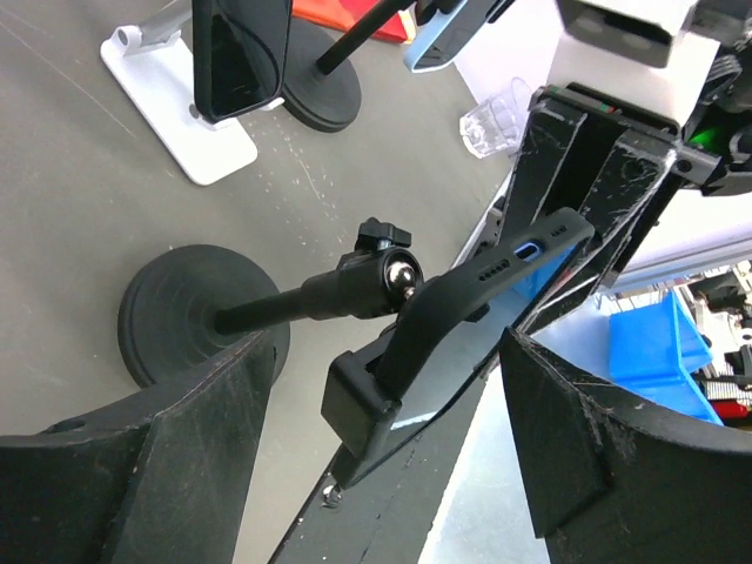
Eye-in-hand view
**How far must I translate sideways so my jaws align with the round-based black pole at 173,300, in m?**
left by 0.130 metres

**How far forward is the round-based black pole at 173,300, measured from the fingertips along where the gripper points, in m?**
0.090 metres

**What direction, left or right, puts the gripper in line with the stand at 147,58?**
left

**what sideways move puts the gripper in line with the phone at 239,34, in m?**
left by 0.085 metres

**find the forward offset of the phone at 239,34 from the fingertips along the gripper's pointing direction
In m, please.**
0.196 metres

